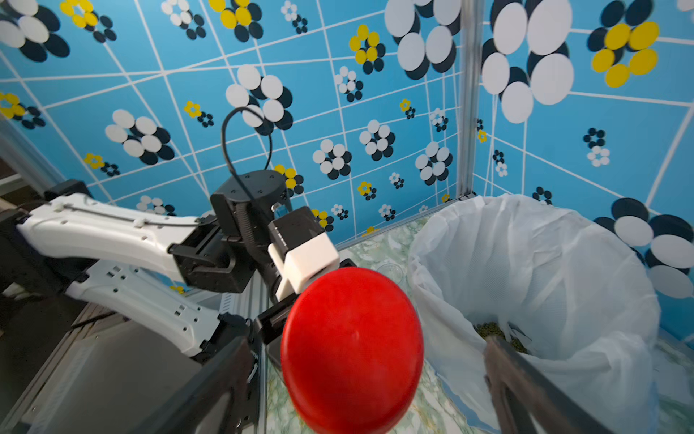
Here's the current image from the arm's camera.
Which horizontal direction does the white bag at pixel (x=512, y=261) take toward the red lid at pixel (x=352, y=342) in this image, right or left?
left

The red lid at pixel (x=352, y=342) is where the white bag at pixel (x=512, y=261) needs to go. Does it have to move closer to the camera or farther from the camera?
closer

